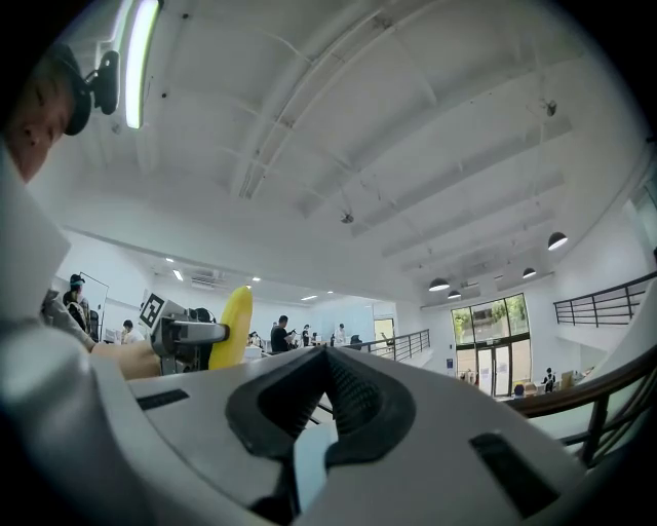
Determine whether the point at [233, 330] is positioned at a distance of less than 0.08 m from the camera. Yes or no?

No.

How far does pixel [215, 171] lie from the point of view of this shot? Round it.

Approx. 1.9 m.

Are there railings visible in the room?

Yes, there are railings in the room.

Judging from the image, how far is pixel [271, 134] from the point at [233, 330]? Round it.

Approx. 2.0 m.

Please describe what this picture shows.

The picture is a wide-angle view past a dark-tipped gripper into a large white room with a high ceiling, where a yellow object is held up at the left by another gripper-like device, a person's face appears at the upper left, and several people are visible in the background.

